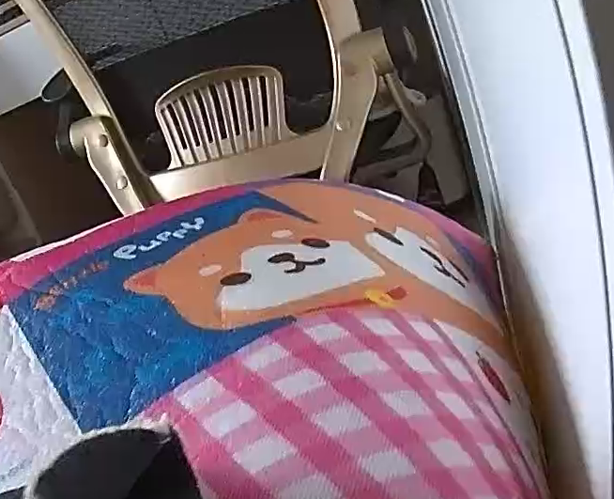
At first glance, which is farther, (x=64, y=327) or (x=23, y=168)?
(x=23, y=168)

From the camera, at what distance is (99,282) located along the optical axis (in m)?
0.402

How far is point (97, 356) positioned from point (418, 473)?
182mm

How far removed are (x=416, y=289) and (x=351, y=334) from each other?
9.5cm

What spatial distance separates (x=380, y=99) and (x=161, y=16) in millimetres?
330

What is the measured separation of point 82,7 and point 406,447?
0.914m

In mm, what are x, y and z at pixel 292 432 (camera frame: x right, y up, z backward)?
(-4, -62, -233)

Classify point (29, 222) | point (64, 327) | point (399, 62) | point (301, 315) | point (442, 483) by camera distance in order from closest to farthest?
point (442, 483)
point (301, 315)
point (64, 327)
point (399, 62)
point (29, 222)

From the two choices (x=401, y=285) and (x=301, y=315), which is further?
(x=401, y=285)

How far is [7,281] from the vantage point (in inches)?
17.71

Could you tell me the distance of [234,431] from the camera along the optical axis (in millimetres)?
240

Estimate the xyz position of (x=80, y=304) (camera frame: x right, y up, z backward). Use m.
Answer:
(-0.129, -0.029, -0.387)

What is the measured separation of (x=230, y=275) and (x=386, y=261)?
94mm

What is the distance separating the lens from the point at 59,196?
1555 mm

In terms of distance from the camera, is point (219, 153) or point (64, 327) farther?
point (219, 153)

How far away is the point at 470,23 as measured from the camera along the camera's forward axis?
14.00 inches

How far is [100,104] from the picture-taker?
1.038 m

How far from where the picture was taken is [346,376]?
10.41 inches

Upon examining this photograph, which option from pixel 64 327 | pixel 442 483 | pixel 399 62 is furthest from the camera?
pixel 399 62

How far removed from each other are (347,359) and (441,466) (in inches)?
2.65

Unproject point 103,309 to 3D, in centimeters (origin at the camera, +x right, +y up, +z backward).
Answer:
(-11.0, -3.1, -37.2)

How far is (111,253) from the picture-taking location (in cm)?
43.7

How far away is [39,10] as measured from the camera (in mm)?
946
